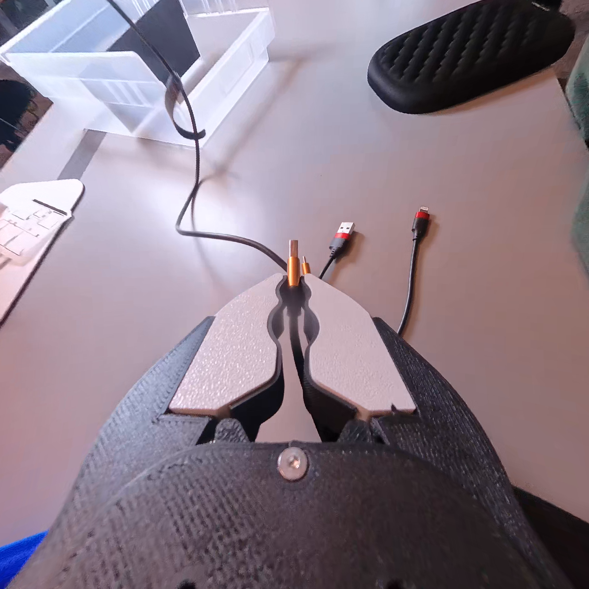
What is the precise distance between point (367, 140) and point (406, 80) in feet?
0.231

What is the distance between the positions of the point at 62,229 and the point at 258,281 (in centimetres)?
28.1

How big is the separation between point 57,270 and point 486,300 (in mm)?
418

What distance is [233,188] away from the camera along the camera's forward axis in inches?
10.76

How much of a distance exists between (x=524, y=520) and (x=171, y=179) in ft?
1.220

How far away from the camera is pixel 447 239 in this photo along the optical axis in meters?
0.197

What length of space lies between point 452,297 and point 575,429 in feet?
0.306

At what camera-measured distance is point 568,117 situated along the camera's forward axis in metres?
0.217

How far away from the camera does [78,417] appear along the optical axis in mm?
202

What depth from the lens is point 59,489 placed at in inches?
7.15

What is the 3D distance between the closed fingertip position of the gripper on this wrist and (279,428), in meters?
0.103

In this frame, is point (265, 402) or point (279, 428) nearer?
point (265, 402)

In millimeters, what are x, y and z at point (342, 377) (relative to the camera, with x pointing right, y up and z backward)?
(14, -24, -72)

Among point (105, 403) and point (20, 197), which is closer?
point (105, 403)

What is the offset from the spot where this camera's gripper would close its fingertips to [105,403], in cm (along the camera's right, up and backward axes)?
(-15.4, -9.8, -5.8)

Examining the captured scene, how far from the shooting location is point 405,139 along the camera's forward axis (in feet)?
0.814

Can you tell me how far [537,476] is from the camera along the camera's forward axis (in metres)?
0.132

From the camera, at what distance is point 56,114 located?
1.485 ft

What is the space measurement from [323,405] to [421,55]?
36.8cm

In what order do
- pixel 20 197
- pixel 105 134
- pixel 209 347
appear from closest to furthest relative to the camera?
pixel 209 347, pixel 20 197, pixel 105 134

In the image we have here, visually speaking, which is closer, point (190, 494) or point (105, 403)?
point (190, 494)

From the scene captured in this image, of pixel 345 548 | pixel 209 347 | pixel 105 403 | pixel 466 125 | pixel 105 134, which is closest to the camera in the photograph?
pixel 345 548

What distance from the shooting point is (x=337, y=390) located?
2.71 inches

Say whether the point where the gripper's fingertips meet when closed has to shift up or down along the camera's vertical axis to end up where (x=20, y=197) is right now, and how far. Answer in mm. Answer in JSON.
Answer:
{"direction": "up", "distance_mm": 130}

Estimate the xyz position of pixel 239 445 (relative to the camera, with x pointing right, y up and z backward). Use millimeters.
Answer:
(-12, -32, -53)

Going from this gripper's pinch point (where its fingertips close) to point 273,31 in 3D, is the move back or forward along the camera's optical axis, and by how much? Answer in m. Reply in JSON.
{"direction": "forward", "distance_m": 0.189}

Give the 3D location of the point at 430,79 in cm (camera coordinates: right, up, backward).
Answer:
(13.5, 21.4, -24.6)
